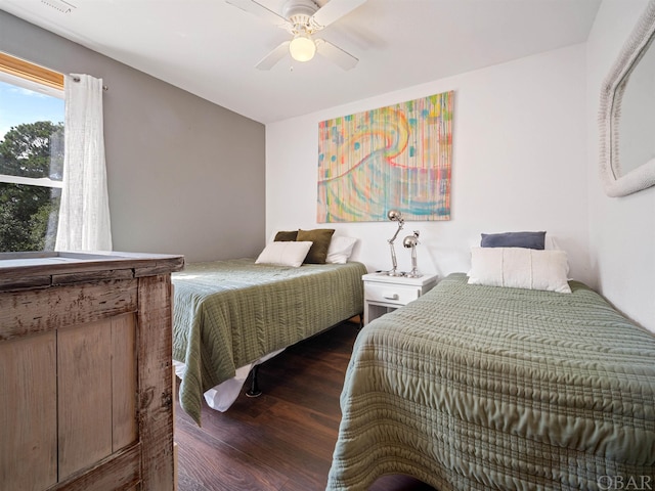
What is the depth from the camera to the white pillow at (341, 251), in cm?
298.0
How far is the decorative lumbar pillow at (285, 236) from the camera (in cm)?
320.9
